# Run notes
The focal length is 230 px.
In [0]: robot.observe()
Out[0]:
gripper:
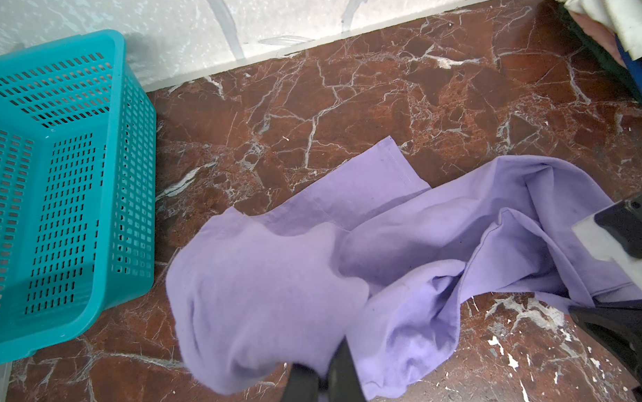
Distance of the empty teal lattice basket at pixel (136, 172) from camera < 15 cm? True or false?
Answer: False.
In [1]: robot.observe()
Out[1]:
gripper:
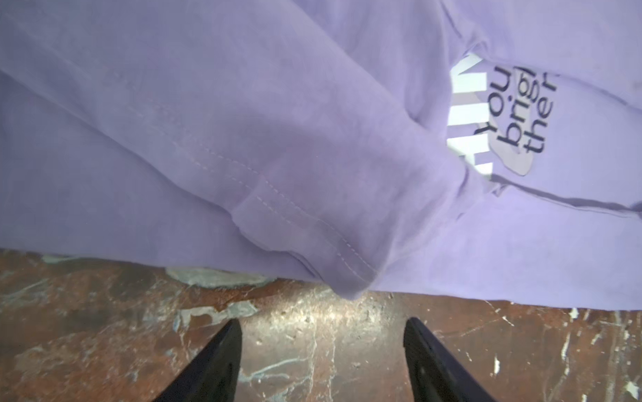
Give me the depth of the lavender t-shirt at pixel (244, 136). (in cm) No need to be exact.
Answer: 9
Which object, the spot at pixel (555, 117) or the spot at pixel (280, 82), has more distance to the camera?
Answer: spot at pixel (555, 117)
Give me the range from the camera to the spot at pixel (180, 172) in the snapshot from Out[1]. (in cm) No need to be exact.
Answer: 9
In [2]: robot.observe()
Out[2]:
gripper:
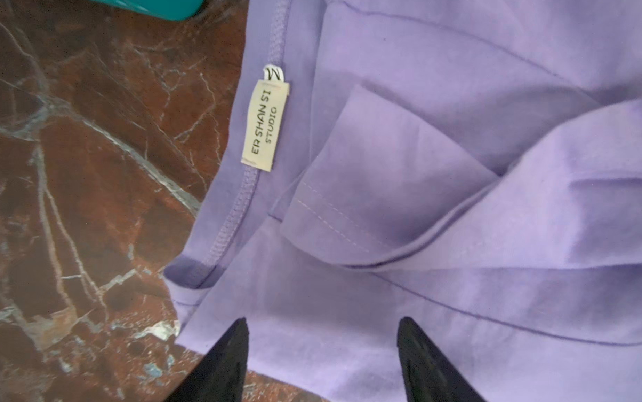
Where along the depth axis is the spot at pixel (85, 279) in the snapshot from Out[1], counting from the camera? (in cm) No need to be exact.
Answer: 9
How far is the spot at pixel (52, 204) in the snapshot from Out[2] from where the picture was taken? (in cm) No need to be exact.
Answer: 14
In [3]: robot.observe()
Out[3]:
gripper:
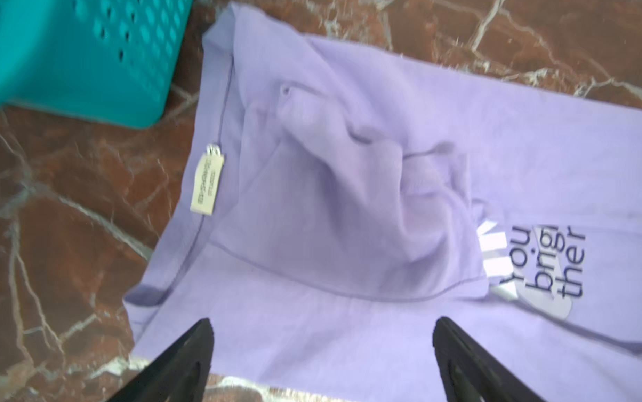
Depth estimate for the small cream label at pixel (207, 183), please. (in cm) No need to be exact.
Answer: 17
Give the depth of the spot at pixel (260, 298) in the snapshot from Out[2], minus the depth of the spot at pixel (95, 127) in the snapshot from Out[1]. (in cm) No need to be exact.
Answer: 3
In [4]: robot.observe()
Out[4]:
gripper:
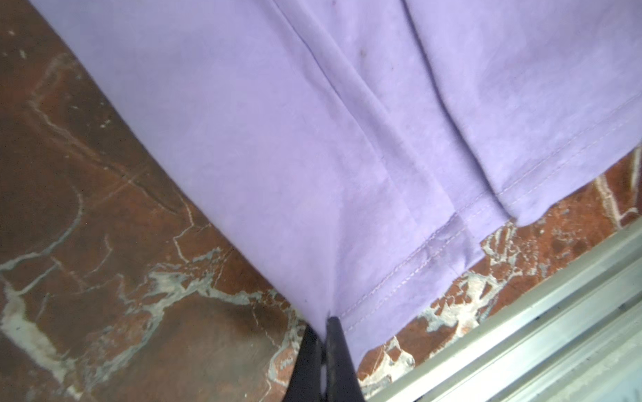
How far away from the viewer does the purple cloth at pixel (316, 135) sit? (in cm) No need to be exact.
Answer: 10
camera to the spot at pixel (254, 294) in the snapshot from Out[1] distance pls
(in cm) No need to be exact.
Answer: 11
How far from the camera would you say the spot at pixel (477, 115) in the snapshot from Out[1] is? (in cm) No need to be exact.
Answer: 12
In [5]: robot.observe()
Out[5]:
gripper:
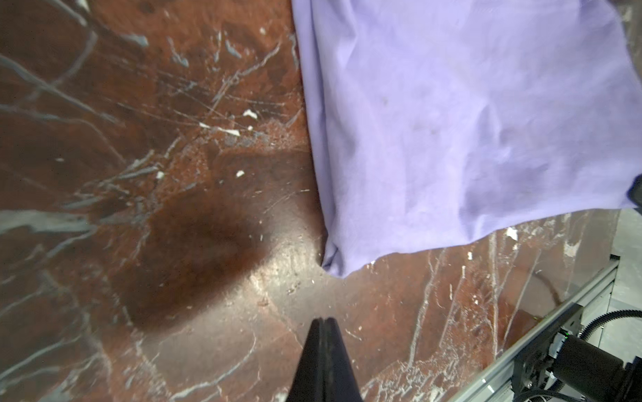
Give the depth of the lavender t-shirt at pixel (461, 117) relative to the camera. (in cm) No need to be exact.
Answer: 14
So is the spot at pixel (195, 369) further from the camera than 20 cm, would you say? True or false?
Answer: False.
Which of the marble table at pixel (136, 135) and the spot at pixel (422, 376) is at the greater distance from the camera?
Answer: spot at pixel (422, 376)
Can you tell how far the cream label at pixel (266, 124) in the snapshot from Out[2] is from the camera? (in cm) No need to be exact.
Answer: 11
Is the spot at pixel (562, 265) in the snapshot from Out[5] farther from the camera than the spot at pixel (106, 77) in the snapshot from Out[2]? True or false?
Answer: True.
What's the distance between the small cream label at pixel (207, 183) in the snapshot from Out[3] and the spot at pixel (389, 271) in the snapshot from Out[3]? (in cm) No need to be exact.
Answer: 14
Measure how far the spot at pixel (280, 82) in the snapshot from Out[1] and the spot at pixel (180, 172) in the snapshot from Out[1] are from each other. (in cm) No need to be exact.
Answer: 5
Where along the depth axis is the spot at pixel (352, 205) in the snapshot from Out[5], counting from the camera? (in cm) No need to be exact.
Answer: 12
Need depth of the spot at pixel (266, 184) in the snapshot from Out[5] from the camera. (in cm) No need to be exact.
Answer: 12
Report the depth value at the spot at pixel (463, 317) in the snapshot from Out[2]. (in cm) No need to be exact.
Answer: 10
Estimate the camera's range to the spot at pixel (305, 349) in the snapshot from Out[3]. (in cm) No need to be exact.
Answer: 16
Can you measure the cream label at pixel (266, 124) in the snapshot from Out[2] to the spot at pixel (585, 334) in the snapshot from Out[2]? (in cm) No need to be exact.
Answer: 16
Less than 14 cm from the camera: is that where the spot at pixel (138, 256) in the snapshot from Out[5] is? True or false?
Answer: True.
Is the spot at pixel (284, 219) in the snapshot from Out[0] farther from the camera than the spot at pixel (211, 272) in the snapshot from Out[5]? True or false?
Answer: True.
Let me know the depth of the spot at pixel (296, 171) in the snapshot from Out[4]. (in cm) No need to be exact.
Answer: 11
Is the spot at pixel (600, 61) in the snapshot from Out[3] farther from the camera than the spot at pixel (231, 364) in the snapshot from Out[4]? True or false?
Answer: True.
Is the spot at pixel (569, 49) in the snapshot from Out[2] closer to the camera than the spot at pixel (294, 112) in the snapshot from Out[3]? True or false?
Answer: True.
